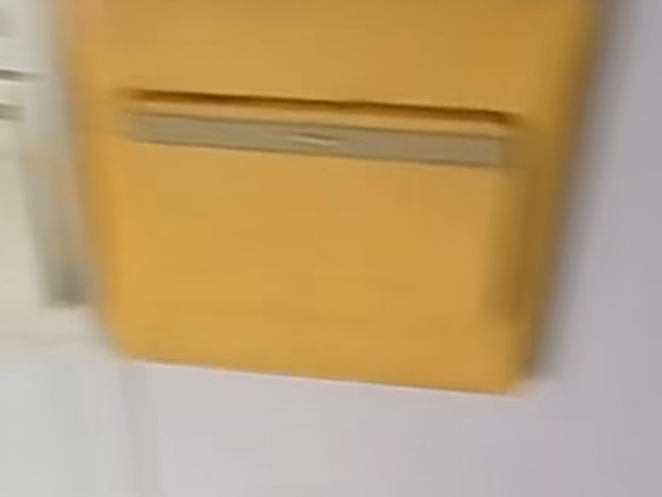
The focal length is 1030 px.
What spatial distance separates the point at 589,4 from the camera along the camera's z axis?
168 millimetres

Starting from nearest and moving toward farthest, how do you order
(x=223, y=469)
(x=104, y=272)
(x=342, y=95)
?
1. (x=342, y=95)
2. (x=104, y=272)
3. (x=223, y=469)

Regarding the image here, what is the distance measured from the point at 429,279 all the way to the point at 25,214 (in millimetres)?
77

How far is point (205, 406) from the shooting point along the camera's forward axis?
24.9cm

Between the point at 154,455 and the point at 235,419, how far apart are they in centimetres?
2.3

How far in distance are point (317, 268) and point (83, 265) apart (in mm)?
47

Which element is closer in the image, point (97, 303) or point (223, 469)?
point (97, 303)

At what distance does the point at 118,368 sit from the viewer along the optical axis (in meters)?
0.230

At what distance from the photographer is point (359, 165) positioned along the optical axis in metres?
0.177

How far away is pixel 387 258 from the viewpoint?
187 millimetres

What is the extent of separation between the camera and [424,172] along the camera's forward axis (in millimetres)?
177

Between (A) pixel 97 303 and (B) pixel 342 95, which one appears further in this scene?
(A) pixel 97 303

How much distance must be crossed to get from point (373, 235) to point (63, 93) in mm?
60

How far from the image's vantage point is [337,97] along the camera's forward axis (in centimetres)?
17.3

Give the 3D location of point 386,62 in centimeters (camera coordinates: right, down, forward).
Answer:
(0.9, -3.0, 17.1)

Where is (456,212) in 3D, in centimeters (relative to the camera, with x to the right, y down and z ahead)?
(2.1, -0.6, 18.1)

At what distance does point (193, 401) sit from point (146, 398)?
1.3 cm

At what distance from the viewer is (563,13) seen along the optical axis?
6.61 inches

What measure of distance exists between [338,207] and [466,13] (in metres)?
0.039

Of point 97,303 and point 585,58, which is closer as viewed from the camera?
point 585,58

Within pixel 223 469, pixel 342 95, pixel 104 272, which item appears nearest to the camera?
pixel 342 95

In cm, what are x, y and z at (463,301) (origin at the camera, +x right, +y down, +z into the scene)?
(2.4, 1.0, 19.0)

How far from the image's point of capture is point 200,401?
0.809ft
